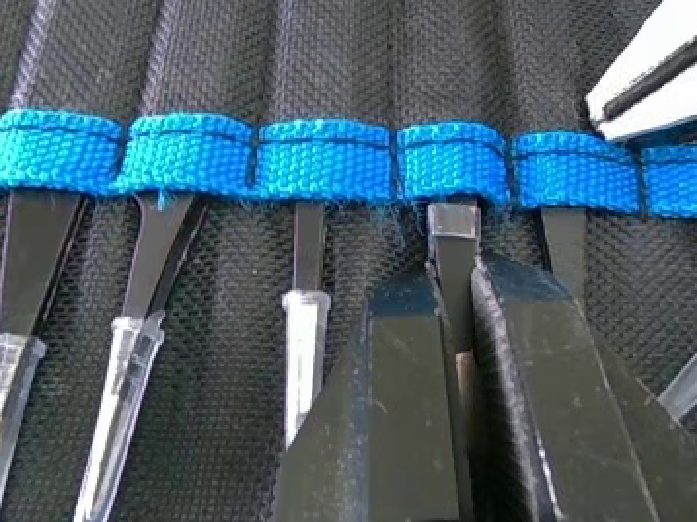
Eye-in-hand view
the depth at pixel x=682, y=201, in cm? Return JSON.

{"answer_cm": 10.6}

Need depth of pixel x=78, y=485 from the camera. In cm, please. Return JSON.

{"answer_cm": 9.5}

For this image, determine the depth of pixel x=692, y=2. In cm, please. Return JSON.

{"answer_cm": 9.9}

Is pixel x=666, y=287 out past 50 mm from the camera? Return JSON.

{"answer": true}

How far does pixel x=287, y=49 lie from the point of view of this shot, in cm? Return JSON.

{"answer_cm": 11.6}

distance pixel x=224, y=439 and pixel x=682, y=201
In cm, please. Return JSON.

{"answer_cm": 7.0}

